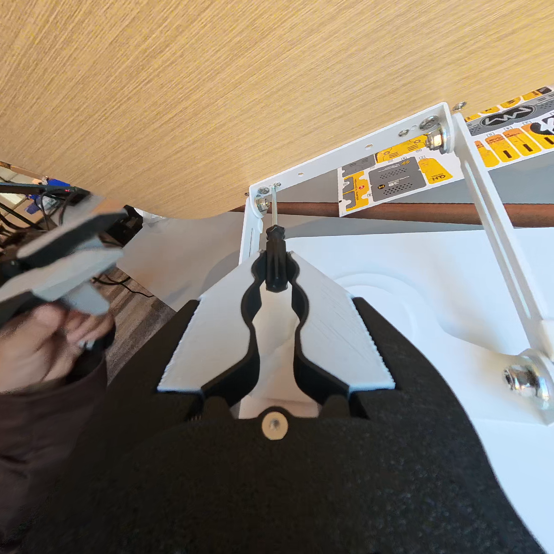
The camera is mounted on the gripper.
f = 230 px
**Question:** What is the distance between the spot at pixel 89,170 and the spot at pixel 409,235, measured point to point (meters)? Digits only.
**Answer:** 0.232

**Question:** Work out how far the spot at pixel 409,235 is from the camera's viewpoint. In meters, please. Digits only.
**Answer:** 0.172

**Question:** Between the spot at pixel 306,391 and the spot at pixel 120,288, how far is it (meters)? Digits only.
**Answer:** 2.368

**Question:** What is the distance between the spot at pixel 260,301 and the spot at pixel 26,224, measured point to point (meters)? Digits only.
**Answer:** 4.150

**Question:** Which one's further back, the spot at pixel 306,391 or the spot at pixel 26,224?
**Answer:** spot at pixel 26,224

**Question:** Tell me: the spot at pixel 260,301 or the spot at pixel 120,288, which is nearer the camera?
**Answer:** spot at pixel 260,301

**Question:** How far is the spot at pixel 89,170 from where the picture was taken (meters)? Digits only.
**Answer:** 0.161

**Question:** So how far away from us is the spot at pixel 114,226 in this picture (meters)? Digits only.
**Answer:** 0.641

